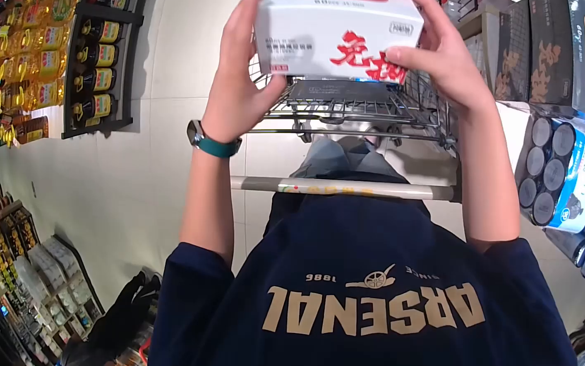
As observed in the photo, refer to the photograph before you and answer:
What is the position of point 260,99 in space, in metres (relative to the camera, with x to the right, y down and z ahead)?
(-0.036, -0.090, 0.262)

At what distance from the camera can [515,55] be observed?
211 millimetres

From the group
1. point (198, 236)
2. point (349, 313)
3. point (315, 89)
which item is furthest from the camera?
point (315, 89)

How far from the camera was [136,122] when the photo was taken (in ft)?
5.096

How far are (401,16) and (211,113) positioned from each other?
218mm

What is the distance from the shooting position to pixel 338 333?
0.187m

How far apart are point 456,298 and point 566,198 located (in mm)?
240

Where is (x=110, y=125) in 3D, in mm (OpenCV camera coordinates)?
(-1350, -423, 1483)

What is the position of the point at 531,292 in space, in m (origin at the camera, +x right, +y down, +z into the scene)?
(0.250, 0.118, 0.160)

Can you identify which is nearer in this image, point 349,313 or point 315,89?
point 349,313

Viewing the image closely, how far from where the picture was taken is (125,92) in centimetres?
142.1

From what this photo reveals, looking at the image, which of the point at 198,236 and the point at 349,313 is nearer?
the point at 349,313

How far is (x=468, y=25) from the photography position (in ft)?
1.076

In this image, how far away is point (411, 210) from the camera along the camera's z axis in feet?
1.272

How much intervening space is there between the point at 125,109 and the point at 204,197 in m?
1.670

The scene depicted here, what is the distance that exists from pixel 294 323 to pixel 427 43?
0.336 m

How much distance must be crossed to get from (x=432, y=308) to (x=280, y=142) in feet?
4.087

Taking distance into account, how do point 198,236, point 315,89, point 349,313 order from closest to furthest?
1. point 349,313
2. point 198,236
3. point 315,89

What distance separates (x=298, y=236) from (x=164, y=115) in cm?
156.6

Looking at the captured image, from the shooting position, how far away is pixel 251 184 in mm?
475

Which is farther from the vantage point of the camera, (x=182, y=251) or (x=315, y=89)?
(x=315, y=89)

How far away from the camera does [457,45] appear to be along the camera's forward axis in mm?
196

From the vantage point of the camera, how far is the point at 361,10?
0.615ft
